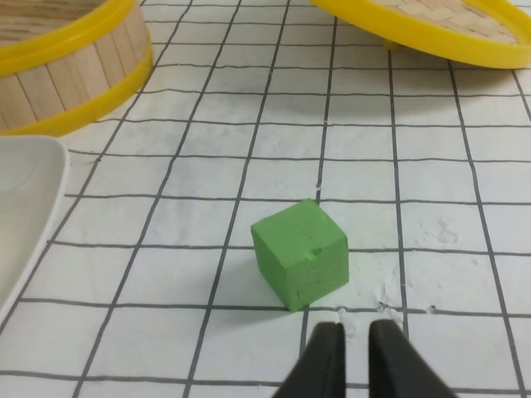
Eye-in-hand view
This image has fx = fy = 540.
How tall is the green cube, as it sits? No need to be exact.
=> 0.04 m.
